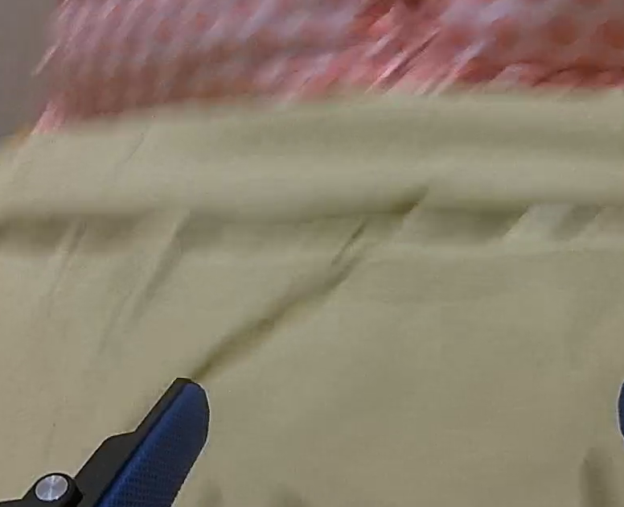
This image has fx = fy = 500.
the spot at (368, 228) camera range ... 0.24 m
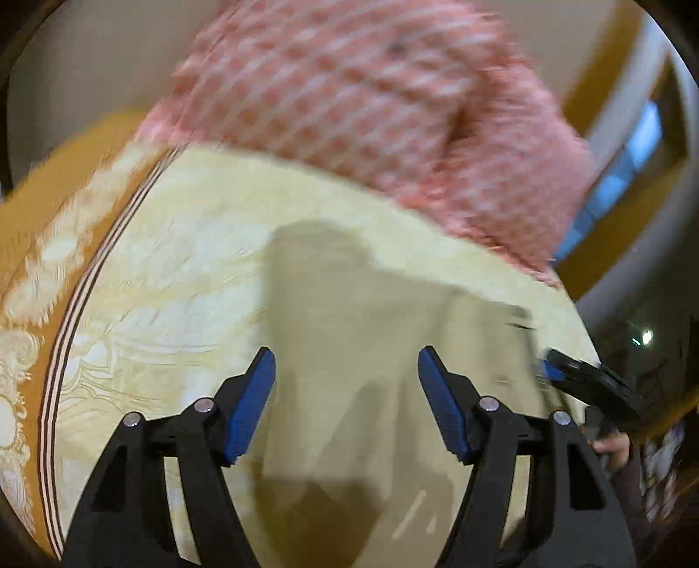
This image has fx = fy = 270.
the spot at (521, 160) camera range ... 0.38 m
